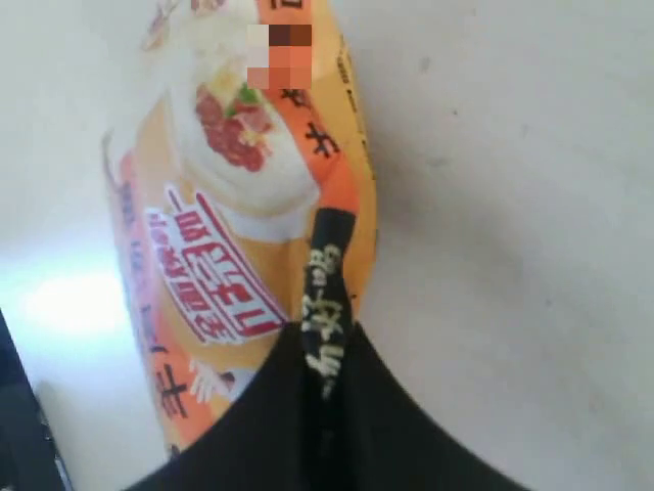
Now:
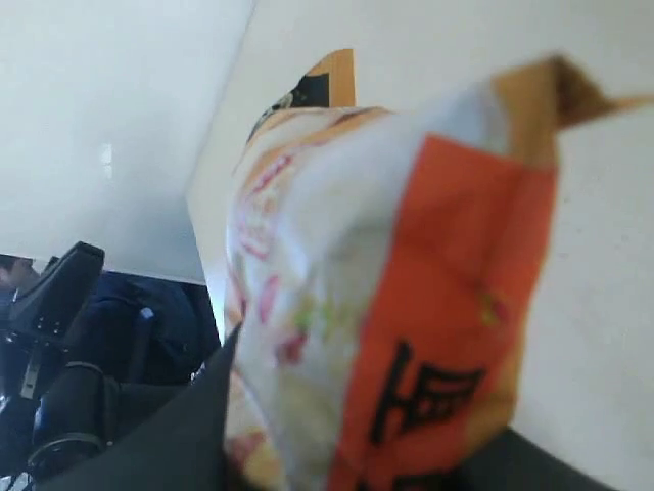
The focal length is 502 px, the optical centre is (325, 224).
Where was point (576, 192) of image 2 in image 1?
[446, 49]
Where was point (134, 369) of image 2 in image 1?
out of view
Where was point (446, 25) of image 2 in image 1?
out of view
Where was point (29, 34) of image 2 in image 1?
out of view
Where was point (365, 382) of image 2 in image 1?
moved
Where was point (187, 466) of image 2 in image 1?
on the gripper
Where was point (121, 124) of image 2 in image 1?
out of view
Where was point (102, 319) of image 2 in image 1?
out of view
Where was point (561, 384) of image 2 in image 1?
[468, 384]
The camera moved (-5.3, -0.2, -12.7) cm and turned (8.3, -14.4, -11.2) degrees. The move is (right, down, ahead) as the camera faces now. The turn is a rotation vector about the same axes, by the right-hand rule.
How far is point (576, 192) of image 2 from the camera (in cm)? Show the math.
In image 1: (446, 49)
Lens distortion: small
Without the rotation = (446, 49) rotated by (-8.3, 14.4, 11.2) degrees = (611, 154)
Disparity in y = 154 - 192 = -38 px
Pixels from centre = 154 - 224 = -70 px
Depth = (focal length * move down - pixels from centre * move ahead) / disparity = (502 * (-0.2) - (-70) * (-12.7)) / (-38) = (-100.4 - 889) / (-38) = -989.4 / (-38) = 26.0 cm
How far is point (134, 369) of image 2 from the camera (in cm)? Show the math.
In image 1: out of view, so can't triangulate
Depth ≈ 130.9 cm
